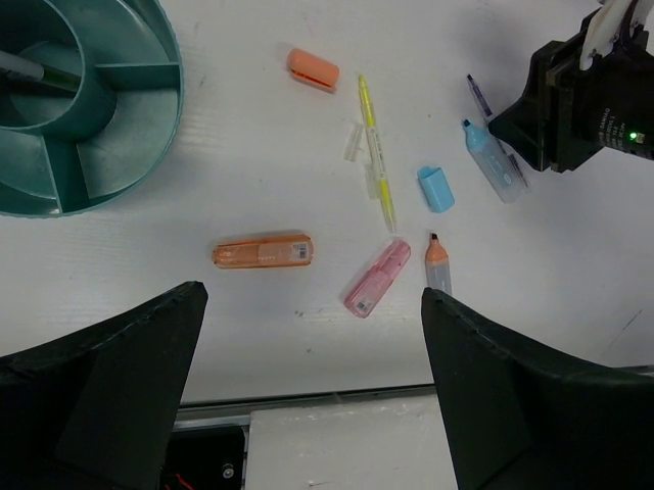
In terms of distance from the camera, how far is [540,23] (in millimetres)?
399

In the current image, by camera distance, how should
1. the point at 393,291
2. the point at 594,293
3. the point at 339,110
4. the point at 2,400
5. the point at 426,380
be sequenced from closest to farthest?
1. the point at 2,400
2. the point at 339,110
3. the point at 393,291
4. the point at 426,380
5. the point at 594,293

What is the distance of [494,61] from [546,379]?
1.326ft

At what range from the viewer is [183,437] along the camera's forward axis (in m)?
0.355

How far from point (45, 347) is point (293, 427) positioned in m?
0.343

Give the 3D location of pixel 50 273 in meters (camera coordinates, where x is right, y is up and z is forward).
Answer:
(-0.208, -0.018, 0.299)

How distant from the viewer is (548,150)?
0.321m

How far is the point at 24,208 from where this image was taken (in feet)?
0.717

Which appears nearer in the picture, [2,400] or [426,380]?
[2,400]

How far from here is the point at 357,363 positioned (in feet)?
1.339

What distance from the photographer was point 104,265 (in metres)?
0.310

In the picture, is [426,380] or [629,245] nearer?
[426,380]

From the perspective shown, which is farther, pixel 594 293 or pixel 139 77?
pixel 594 293

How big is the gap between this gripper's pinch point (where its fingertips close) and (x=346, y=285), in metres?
0.238

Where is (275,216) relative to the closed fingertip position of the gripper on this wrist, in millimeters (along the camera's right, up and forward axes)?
(-39, 44, 199)

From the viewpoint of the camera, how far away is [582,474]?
6.0cm

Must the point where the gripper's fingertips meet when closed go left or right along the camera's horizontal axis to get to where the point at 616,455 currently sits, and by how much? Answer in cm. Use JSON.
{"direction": "right", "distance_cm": 4.5}

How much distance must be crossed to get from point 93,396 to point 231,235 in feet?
0.865

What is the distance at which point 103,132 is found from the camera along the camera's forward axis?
0.271 metres

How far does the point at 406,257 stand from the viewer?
0.393 meters

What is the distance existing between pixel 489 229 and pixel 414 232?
9.4 cm

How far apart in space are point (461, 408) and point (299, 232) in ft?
0.877

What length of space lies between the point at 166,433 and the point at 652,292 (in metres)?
0.655

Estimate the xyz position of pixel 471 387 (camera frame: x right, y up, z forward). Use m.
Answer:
(0.035, -0.034, 0.097)

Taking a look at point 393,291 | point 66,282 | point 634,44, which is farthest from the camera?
point 393,291

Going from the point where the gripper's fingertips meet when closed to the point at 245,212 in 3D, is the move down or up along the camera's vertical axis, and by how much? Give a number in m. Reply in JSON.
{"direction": "up", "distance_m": 0.047}

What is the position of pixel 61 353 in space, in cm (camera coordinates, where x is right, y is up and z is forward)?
(-5.3, -2.1, 8.0)
